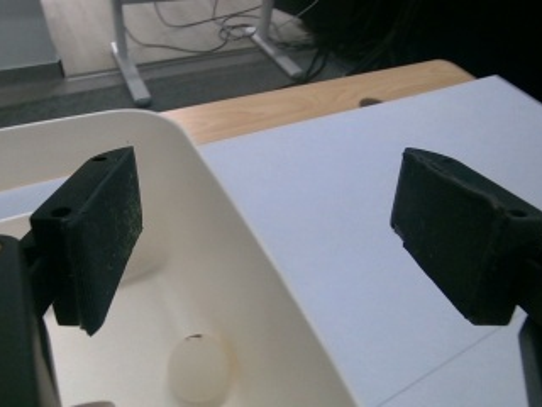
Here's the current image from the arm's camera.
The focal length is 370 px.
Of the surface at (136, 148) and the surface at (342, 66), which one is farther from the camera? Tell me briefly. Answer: The surface at (342, 66) is farther.
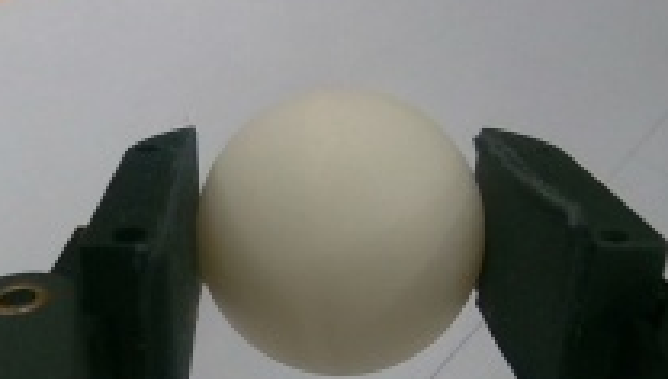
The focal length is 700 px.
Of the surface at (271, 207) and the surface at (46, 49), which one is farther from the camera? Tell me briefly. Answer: The surface at (46, 49) is farther.
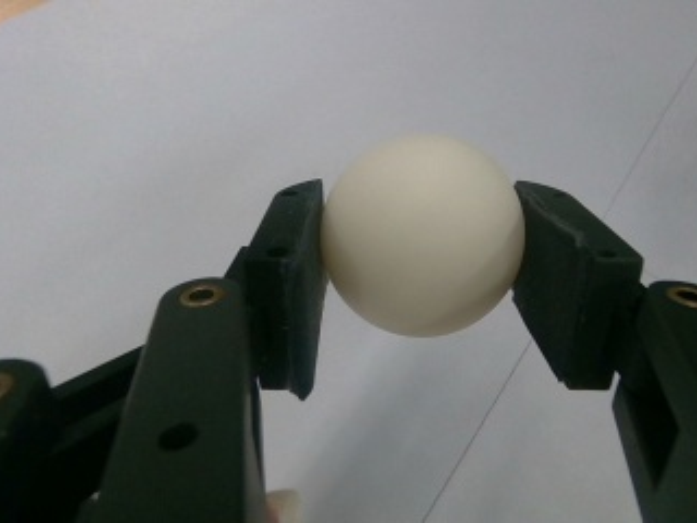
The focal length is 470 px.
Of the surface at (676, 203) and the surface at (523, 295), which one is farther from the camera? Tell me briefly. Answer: The surface at (676, 203) is farther.
